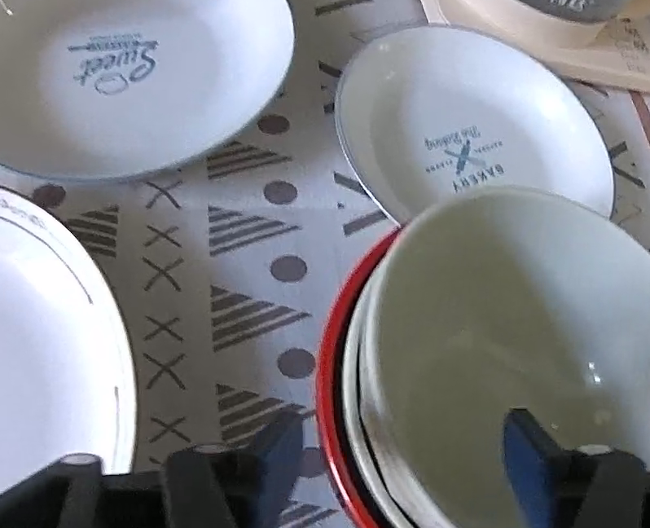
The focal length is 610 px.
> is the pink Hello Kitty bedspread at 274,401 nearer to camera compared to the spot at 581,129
I can't tell, because I don't see any pink Hello Kitty bedspread.
> quick check: the spot at 612,359 or the spot at 391,483 closer to cam?
The spot at 391,483.
> Give a pixel on a patterned cloth, and its distance along the optical axis in cm.
242,255, 29.5 cm
> I need to know: is the spot at 625,22 over 70 cm from the camera?
No.
